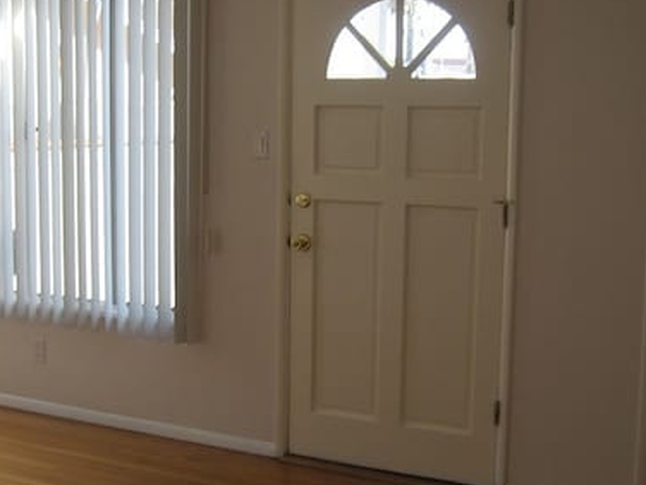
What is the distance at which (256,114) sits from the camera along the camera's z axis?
4.73 meters

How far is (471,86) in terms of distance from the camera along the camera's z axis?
14.2 ft

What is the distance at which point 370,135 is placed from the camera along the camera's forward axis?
452 centimetres

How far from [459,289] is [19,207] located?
6.95 ft

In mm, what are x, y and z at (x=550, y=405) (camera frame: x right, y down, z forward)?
(848, 607, 4304)

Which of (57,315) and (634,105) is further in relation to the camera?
(57,315)

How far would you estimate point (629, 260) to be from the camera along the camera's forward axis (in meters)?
4.13

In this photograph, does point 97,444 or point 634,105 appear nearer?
point 634,105

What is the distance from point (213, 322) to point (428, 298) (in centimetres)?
99

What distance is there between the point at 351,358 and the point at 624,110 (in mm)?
1425

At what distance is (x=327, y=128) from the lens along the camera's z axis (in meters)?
4.60

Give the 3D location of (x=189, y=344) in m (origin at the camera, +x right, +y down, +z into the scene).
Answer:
(-0.58, 0.45, 4.97)

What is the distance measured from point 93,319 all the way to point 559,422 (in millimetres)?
2117

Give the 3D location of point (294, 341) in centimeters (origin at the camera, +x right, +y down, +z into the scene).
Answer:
(-12, 41, 474)

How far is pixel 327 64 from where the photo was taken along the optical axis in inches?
180

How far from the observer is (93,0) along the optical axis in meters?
4.96

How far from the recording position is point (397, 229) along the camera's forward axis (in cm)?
450

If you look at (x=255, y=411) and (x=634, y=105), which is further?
(x=255, y=411)

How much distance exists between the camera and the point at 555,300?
14.0 feet

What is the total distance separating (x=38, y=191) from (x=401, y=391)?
6.32 ft

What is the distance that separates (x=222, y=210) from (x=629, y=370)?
5.82ft
